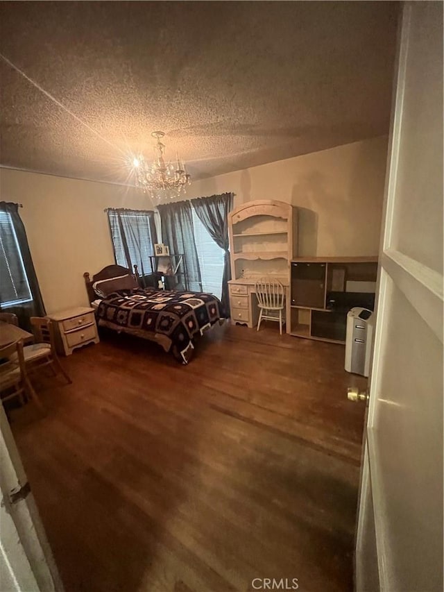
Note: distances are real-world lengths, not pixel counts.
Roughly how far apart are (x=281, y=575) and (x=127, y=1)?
2640 millimetres

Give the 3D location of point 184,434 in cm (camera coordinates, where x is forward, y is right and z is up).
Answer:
(189, -30, -109)

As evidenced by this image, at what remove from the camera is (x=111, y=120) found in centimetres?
202

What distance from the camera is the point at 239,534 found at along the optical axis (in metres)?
1.25

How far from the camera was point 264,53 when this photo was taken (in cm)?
140

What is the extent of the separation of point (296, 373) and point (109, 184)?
4165mm

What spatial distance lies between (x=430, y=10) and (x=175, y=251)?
4617mm

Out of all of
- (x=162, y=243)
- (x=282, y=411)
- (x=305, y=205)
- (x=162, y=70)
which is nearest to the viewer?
(x=162, y=70)

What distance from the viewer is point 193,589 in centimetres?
107

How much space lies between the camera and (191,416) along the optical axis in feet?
6.78

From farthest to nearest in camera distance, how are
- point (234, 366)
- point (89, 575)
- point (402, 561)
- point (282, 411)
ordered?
point (234, 366) → point (282, 411) → point (89, 575) → point (402, 561)

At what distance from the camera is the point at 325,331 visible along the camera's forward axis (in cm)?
325

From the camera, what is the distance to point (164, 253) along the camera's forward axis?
4.76 m

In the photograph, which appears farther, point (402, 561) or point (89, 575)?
point (89, 575)

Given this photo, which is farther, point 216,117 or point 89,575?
point 216,117

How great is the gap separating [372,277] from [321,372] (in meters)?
1.45

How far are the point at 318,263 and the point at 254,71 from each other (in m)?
2.18

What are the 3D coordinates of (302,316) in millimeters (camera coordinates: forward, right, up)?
(3783, 1259, -327)

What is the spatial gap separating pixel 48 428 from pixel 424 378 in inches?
104

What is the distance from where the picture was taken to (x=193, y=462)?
1659mm

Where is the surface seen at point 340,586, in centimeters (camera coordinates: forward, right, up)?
(106, 52, -128)

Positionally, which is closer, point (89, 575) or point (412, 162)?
point (412, 162)

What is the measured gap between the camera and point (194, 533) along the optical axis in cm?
127
